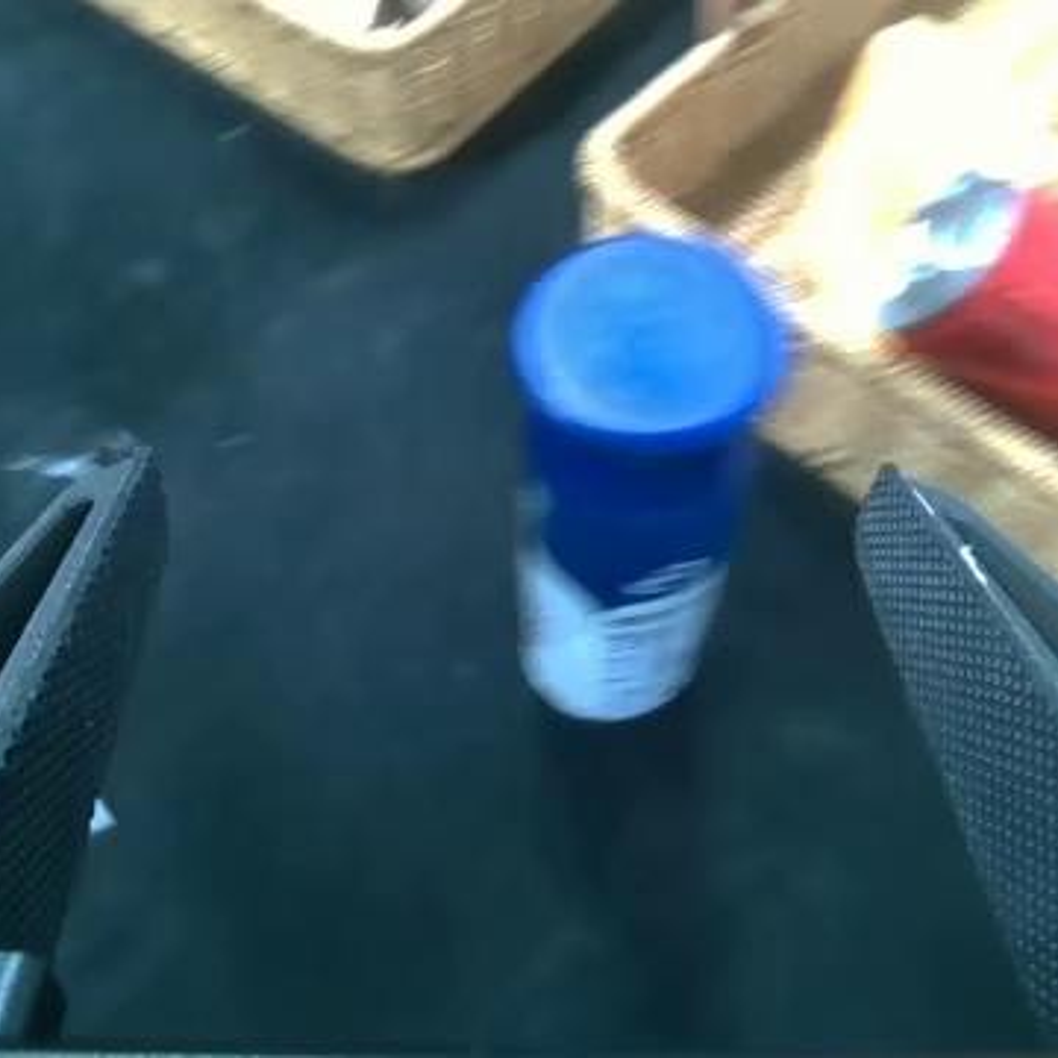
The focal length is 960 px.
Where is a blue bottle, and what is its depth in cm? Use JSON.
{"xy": [645, 327], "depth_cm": 17.2}
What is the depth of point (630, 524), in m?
0.191
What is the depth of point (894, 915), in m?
0.279
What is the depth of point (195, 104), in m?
0.474
